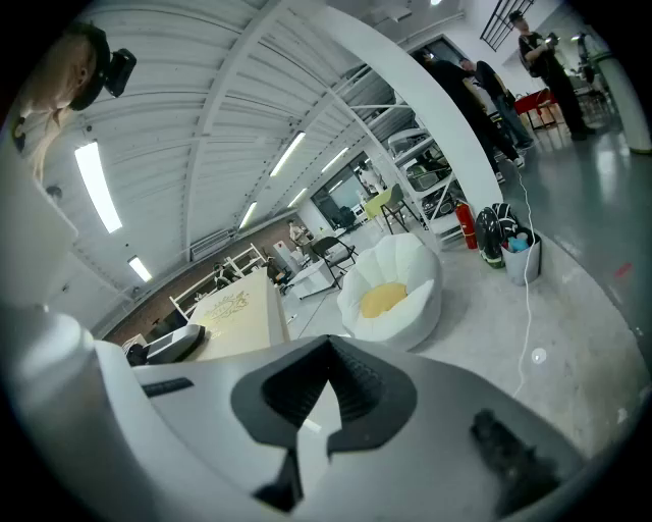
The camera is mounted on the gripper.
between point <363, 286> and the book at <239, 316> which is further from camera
Point <363, 286>.
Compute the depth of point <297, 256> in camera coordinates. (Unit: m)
5.80 m.
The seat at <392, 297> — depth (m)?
1.06 m.
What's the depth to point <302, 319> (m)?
2.36 m.
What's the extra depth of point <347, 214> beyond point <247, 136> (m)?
3.68 m.
